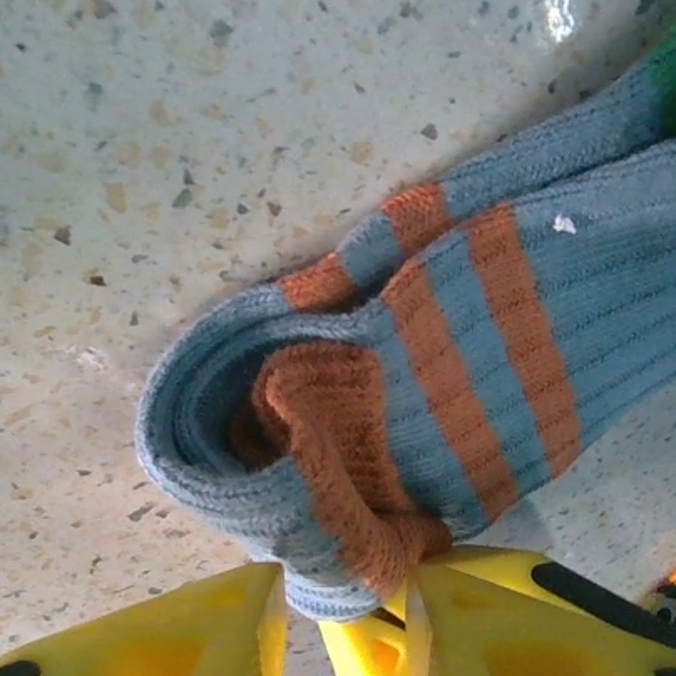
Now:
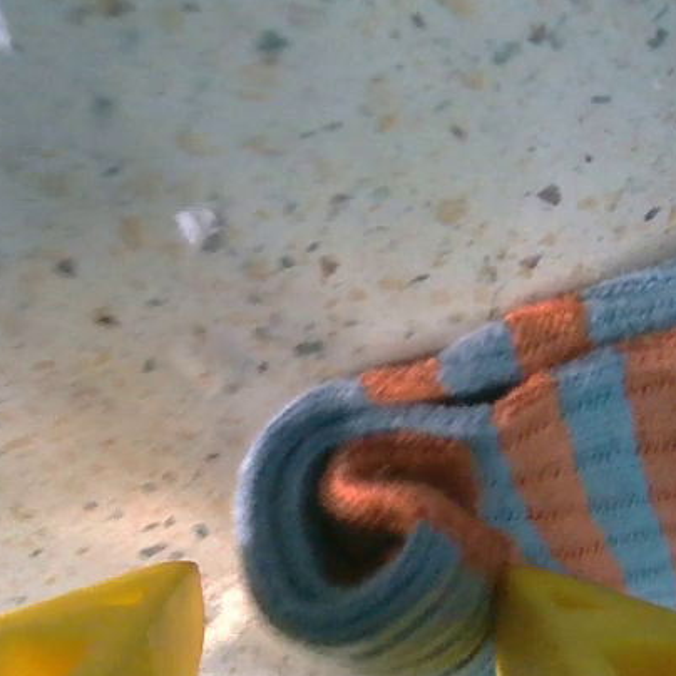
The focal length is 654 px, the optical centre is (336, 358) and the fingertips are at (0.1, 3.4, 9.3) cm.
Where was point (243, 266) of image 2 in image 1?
[207, 218]
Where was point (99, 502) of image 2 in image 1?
[91, 469]
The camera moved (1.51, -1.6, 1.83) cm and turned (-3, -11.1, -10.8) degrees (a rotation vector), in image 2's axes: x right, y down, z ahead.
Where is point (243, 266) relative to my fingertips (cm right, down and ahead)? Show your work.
Same point in image 1: (207, 218)
Lens distortion: small
Without the rotation = (207, 218) rotated by (3, 11.1, 10.8) degrees = (365, 174)
Shift in x = 365 - 243 = 122 px
Pixels from centre = 365 - 336 = 29 px
Depth = (focal length * move right - pixels from centre * move ahead) / shift = (654 * 1.51 - 29 * 1.83) / 122 = (987.54 - 53.07) / 122 = 934.47 / 122 = 7.7 cm
Right of the camera = (x - centre x) * depth / focal length = (243 - 336) * 7.7 / 654 = -1.1 cm
Down from the camera = (y - centre y) * depth / focal length = (266 - 358) * 7.7 / 654 = -1.1 cm
From the fingertips = (right, down, depth) - fingertips = (-1.1, -1.1, 7.7) - (0.1, 3.4, 9.3) = (-1.2, -4.5, -1.6) cm
Would the fingertips close on that exact spot? no
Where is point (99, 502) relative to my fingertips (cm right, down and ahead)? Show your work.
Same point in image 1: (91, 469)
Lens distortion: small
Without the rotation = (91, 469) rotated by (3, 11.1, 10.8) degrees = (216, 396)
Shift in x = 216 - 99 = 117 px
Pixels from centre = 216 - 336 = -120 px
Depth = (focal length * move right - pixels from centre * move ahead) / shift = (654 * 1.51 - (-120) * 1.83) / 117 = (987.54 - (-219.6)) / 117 = 1207.14 / 117 = 10.3 cm
Right of the camera = (x - centre x) * depth / focal length = (99 - 336) * 10.3 / 654 = -3.7 cm
Down from the camera = (y - centre y) * depth / focal length = (502 - 358) * 10.3 / 654 = 2.3 cm
From the fingertips = (right, down, depth) - fingertips = (-3.7, 2.3, 10.3) - (0.1, 3.4, 9.3) = (-3.8, -1.1, 1.0) cm
Would the fingertips close on that exact spot? maybe
